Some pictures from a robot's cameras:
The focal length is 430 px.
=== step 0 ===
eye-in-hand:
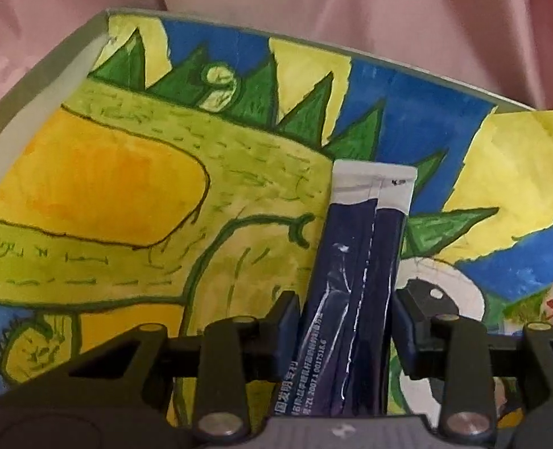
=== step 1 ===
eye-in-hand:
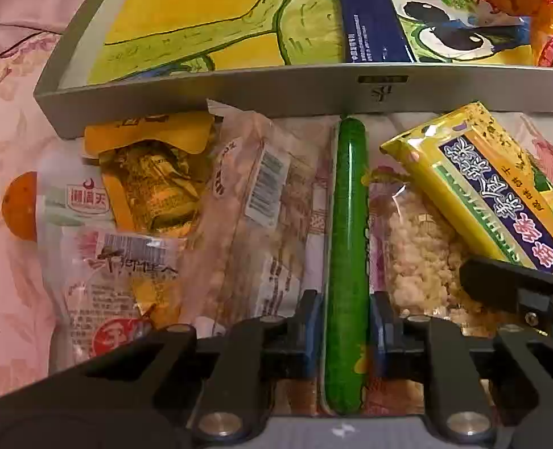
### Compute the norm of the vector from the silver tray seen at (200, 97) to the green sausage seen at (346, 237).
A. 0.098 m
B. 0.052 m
A

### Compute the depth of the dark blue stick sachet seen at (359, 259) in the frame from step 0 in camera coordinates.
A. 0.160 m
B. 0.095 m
A

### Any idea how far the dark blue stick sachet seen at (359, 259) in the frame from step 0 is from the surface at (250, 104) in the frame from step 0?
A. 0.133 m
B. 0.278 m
A

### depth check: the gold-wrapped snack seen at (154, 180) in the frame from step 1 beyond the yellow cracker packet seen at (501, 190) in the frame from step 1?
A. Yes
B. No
A

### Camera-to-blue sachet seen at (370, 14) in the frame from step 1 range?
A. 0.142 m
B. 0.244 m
B

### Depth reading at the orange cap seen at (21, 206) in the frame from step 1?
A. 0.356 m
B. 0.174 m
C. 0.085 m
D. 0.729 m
B

